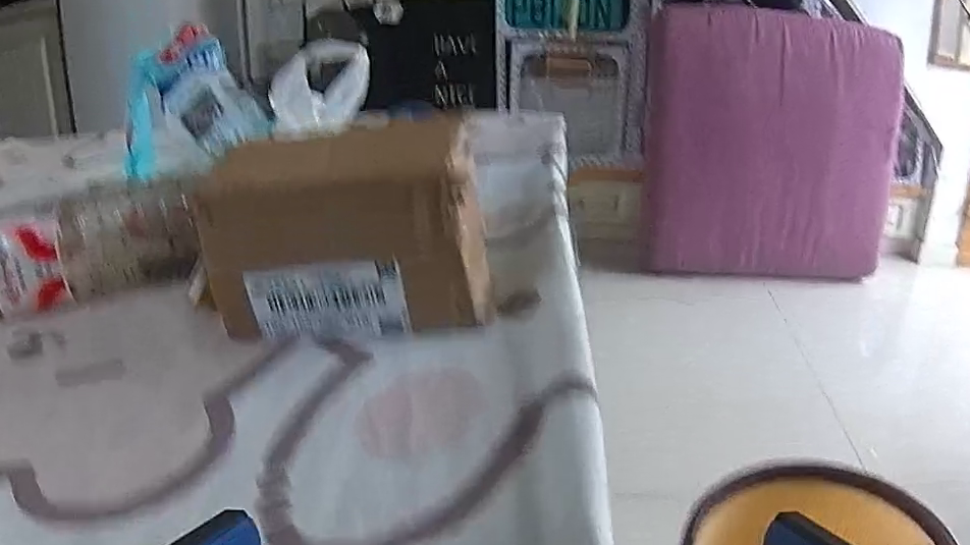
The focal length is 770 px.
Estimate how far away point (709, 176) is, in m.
2.019
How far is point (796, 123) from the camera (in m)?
1.940
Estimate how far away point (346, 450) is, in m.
0.288
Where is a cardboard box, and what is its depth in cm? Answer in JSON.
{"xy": [352, 234], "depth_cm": 33.6}
